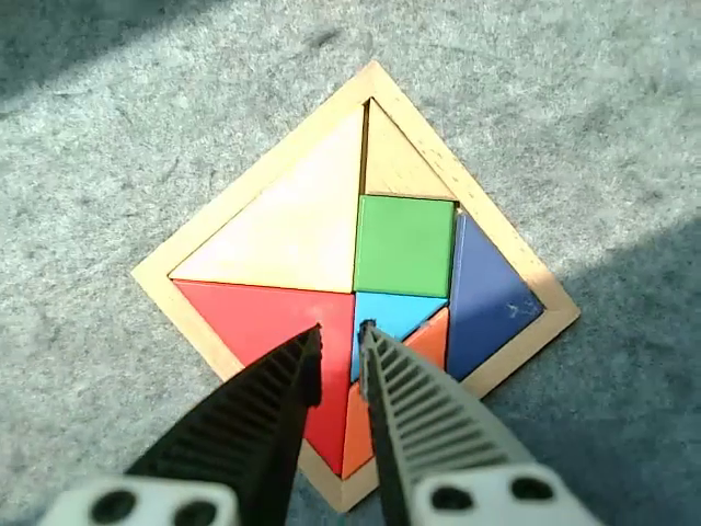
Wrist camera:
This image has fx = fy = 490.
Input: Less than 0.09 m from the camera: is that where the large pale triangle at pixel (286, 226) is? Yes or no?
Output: no
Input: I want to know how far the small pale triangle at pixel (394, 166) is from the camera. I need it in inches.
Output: 7.2 in
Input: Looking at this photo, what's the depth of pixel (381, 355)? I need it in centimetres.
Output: 11.8 cm
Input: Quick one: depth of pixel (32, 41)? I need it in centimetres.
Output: 18.9 cm
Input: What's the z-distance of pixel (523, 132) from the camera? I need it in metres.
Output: 0.190 m
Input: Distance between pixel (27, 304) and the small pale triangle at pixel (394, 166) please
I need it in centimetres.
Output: 15.2 cm
